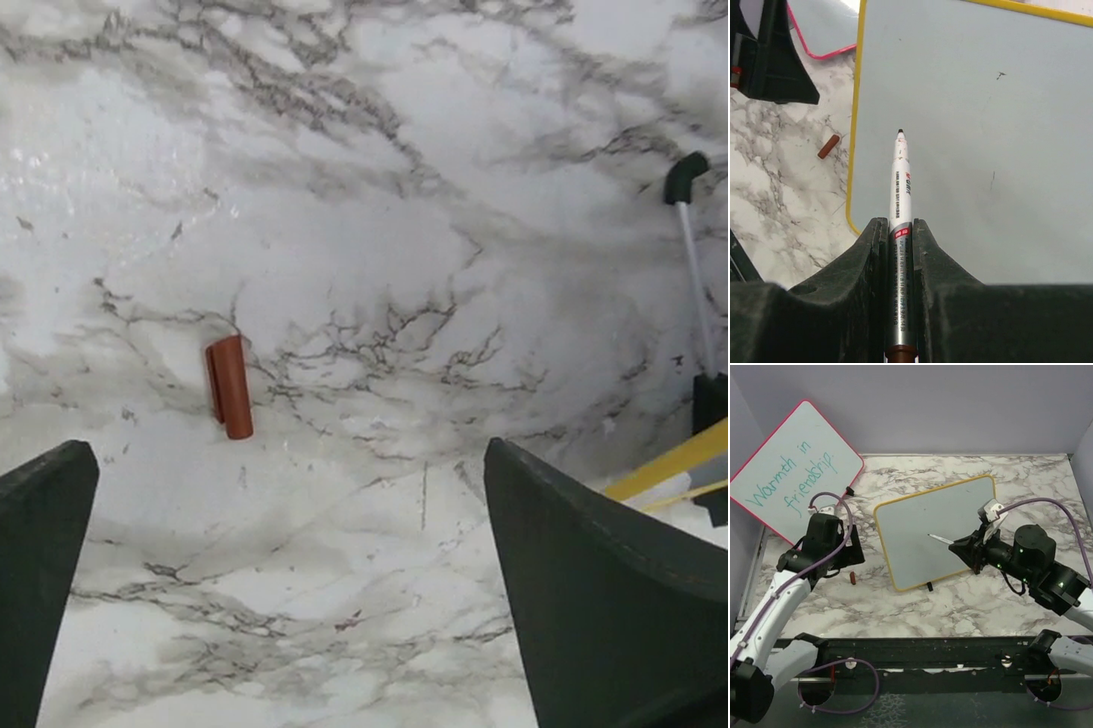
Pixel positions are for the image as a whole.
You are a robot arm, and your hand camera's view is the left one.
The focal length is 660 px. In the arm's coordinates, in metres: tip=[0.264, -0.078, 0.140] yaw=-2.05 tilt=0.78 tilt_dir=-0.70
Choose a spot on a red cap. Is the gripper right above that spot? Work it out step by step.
Red cap: at (229, 387)
Going straight down, the gripper lands at: (237, 388)
Gap right in the picture ≈ -0.004 m
Gap up in the picture ≈ 0.000 m
Picture right, in the arm's axes = (cos(yaw), sin(yaw)) = (cos(-2.05), sin(-2.05)) = (-0.461, -0.887)
Picture up, in the arm's axes = (-sin(yaw), cos(yaw)) = (0.887, -0.461)
Move = gap right × picture right + gap up × picture up = -0.004 × (-0.461, -0.887) + 0.000 × (0.887, -0.461) = (0.002, 0.004) m
Goal = tip + move = (0.264, -0.078) + (0.002, 0.004) = (0.266, -0.074) m
Length of the move = √(0.002² + 0.004²) = 0.004 m
Lined up (within 0.02 m)? 0.004 < 0.02, so yes
